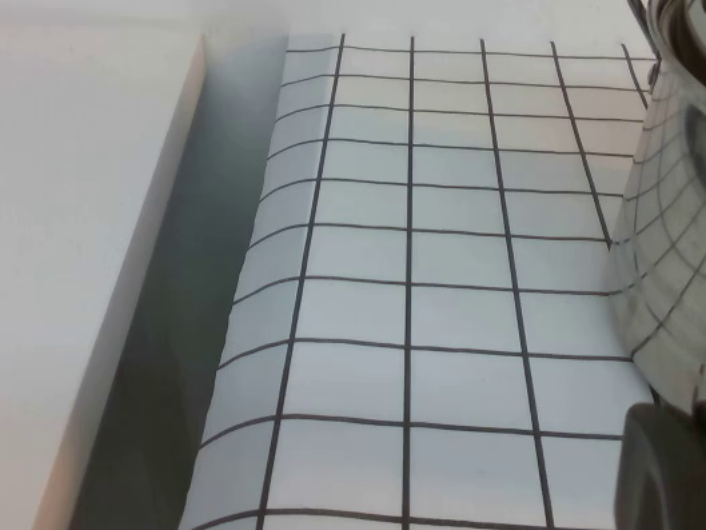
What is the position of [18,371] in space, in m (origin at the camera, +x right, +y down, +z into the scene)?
(-0.140, 0.045, 0.343)

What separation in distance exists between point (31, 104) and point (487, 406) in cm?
35.5

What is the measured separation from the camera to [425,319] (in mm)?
357

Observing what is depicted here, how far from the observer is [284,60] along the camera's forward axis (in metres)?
0.56

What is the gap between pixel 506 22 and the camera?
1.888ft

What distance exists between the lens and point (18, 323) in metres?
0.36

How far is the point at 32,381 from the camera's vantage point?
0.34 m

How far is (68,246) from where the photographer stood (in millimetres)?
407

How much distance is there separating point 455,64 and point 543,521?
0.35 metres

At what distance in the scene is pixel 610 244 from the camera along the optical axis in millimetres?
401

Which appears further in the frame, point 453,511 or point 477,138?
point 477,138

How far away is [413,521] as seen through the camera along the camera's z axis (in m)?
0.28

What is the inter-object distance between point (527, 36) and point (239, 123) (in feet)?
0.75

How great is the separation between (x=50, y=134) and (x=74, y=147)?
0.86 inches

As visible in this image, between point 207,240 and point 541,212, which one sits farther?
point 207,240

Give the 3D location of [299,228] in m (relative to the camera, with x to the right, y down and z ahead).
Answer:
(-0.027, -0.018, 0.408)

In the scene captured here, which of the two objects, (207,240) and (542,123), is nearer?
(542,123)
